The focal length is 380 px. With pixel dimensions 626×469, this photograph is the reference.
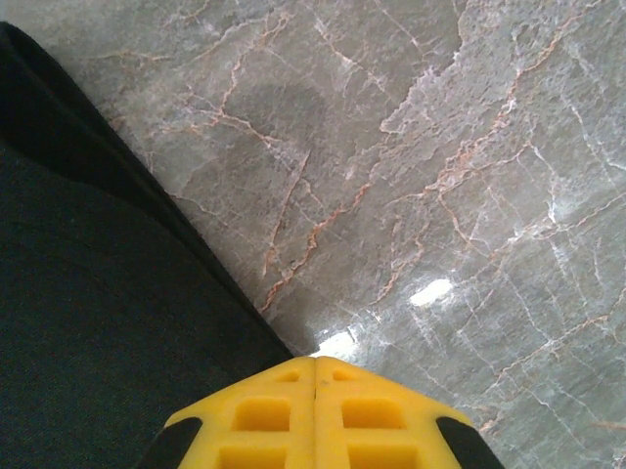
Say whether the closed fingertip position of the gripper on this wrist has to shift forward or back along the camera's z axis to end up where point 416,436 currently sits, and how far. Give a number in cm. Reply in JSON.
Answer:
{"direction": "back", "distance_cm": 3.5}

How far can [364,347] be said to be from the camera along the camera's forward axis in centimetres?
11.6

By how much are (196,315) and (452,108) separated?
0.088 meters

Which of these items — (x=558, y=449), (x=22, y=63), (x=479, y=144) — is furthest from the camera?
(x=558, y=449)

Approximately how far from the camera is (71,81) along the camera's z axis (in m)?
0.088

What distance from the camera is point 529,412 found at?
0.130 metres

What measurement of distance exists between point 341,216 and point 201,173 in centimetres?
3.9

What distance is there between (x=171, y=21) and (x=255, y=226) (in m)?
0.053

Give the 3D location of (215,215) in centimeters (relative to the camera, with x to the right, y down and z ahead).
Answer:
(-2.7, -0.4, 10.1)

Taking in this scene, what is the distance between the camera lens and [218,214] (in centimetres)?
10.1

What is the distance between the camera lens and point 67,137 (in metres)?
0.088

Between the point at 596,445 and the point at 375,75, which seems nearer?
the point at 375,75

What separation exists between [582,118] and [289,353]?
10.7 centimetres

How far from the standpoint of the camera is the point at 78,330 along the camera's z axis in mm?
101

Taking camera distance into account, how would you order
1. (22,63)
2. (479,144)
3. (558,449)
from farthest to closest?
(558,449), (479,144), (22,63)

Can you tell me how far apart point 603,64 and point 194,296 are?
0.420 feet

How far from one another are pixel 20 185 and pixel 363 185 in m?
0.084

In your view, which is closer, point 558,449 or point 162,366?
point 162,366

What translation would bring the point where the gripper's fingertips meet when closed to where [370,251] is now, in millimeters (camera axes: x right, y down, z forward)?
(15, -29, 15)

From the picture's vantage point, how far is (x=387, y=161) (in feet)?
0.338

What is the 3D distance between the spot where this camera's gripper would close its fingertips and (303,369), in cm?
1.3

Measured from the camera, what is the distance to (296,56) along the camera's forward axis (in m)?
0.094

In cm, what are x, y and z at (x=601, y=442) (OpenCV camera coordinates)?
(10.3, 7.6, 13.7)

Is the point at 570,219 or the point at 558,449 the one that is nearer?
the point at 570,219

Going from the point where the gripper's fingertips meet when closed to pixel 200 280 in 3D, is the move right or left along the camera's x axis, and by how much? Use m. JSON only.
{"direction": "left", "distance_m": 0.031}

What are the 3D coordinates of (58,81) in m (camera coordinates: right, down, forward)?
(-0.060, -0.034, 0.087)

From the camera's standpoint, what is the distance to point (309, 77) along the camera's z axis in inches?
3.76
